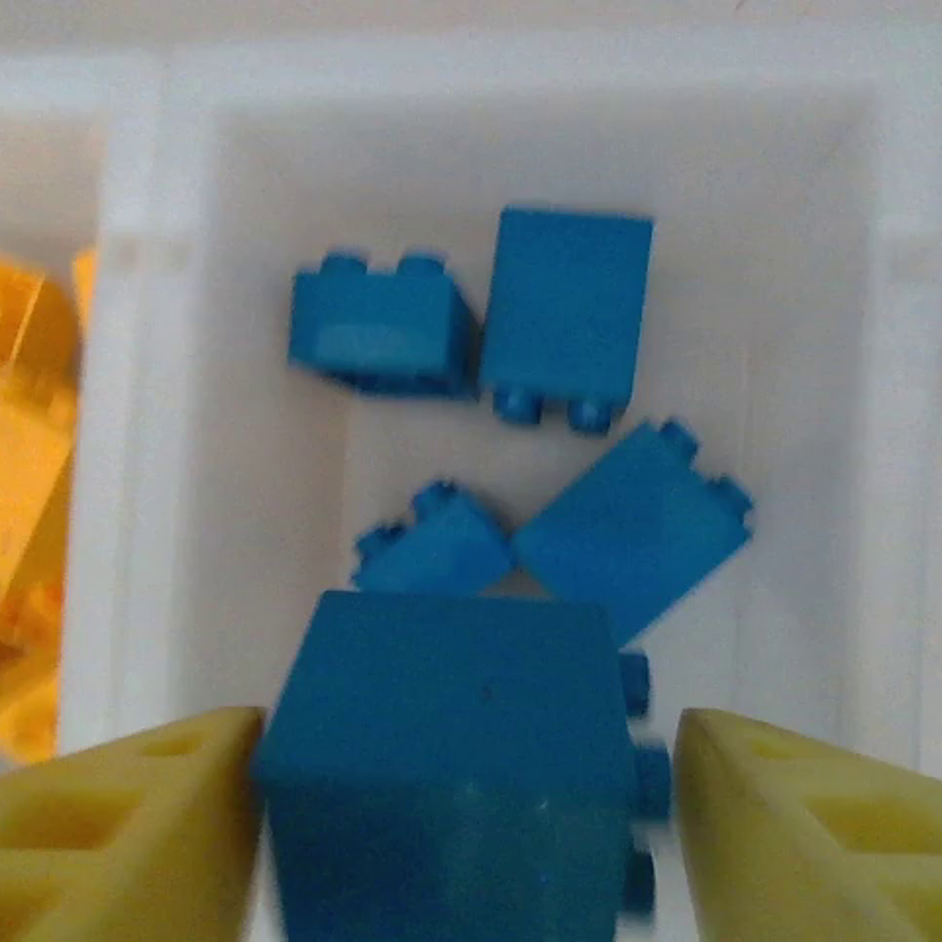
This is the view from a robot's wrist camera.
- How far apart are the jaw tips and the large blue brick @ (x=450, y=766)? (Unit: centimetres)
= 2.0
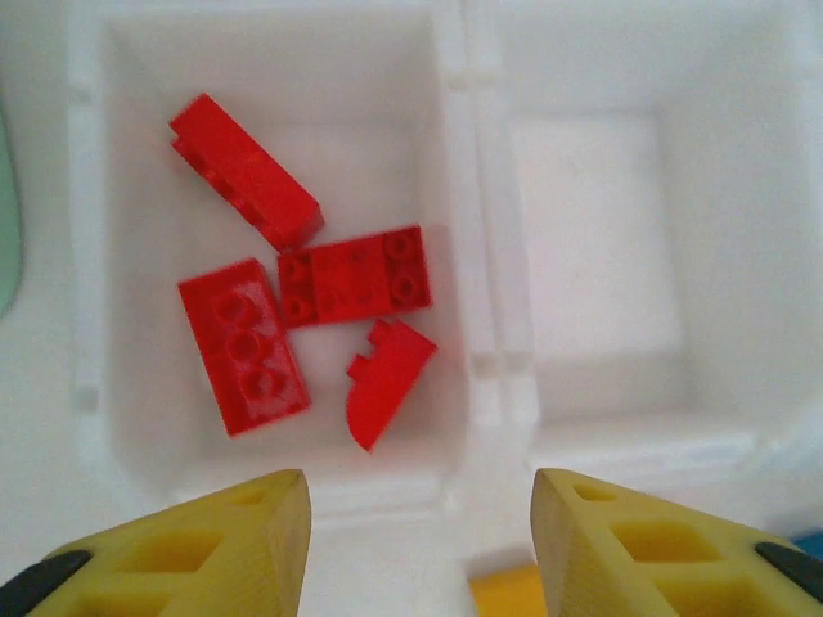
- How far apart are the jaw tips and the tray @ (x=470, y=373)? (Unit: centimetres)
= 5.9
